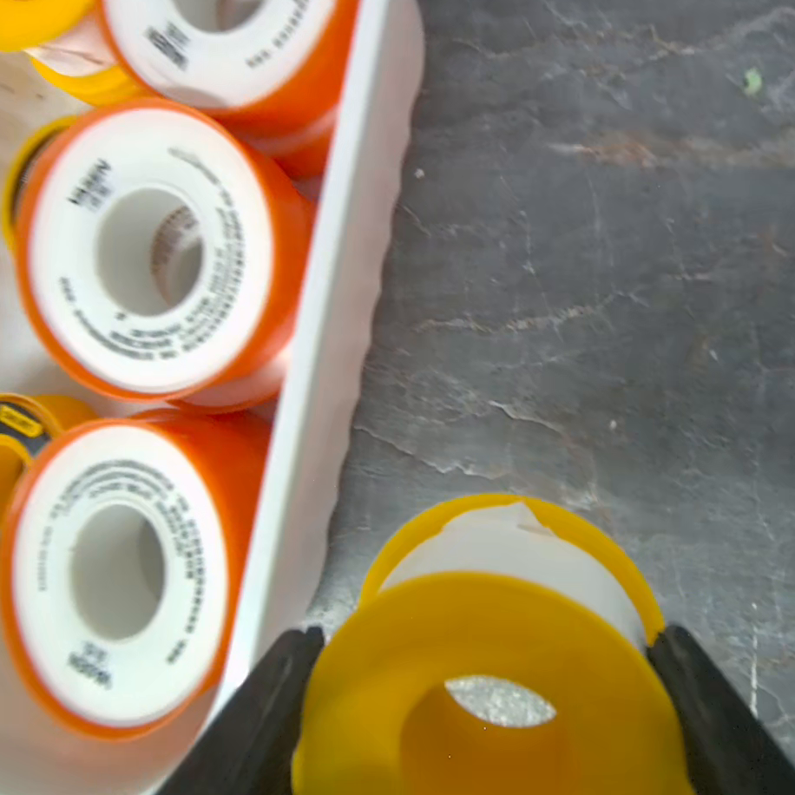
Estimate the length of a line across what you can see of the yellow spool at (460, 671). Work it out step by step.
Actual size ~ 4.5 cm
Edges: (313, 671), (653, 671)
Apparent size = 653 - 313 = 340 px
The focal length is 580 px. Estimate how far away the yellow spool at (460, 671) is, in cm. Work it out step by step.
Depth = focal length * actual size / apparent size = 580 * 4.5 / 340 = 7.7 cm
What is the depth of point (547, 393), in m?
0.182
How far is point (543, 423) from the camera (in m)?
0.182
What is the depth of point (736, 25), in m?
0.179
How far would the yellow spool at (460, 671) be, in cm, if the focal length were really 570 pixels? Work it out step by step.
Depth = focal length * actual size / apparent size = 570 * 4.5 / 340 = 7.5 cm
